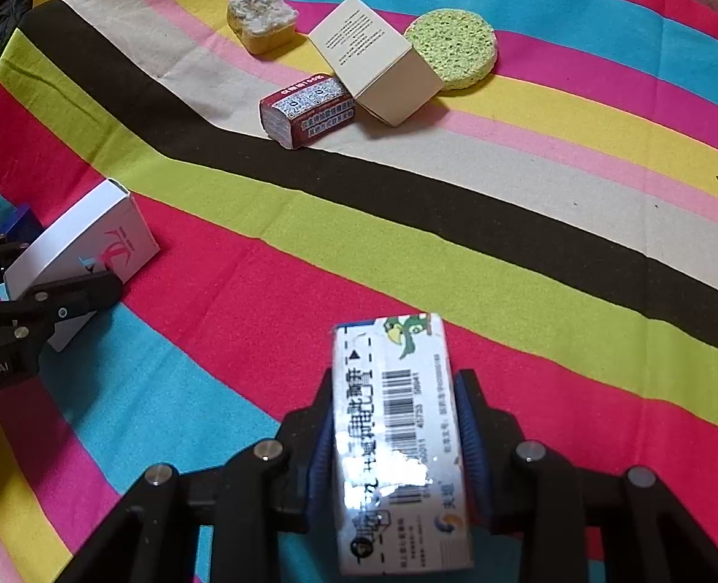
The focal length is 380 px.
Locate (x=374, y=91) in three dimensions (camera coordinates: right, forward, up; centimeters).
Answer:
(0.7, 21.6, 12.7)

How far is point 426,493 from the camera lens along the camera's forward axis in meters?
0.083

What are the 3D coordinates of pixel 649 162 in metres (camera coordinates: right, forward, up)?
(0.196, 0.191, 0.089)

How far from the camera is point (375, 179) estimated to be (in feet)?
0.689

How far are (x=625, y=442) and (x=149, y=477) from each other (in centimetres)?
14.8

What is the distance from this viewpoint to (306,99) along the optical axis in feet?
0.756

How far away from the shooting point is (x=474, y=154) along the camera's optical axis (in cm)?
22.2

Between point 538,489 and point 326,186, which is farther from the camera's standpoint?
point 326,186

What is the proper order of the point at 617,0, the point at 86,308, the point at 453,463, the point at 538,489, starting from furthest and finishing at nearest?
the point at 617,0 → the point at 86,308 → the point at 453,463 → the point at 538,489

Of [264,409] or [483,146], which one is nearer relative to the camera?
[264,409]

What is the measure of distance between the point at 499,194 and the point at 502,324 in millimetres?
88

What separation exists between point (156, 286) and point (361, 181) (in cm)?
12.6

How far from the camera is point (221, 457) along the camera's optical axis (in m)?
0.119

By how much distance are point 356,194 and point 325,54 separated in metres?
0.122

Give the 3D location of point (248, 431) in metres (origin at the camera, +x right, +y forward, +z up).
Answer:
(-0.040, 0.124, -0.050)

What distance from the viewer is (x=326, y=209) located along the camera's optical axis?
19.6cm

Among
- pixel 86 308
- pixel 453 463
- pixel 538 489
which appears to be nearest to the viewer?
pixel 538 489

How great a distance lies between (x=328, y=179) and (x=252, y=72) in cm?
16.9

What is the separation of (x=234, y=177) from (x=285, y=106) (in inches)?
2.26

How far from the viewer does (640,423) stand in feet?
0.351

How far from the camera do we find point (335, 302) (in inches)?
6.18

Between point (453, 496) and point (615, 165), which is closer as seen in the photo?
point (453, 496)

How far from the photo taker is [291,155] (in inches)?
9.30
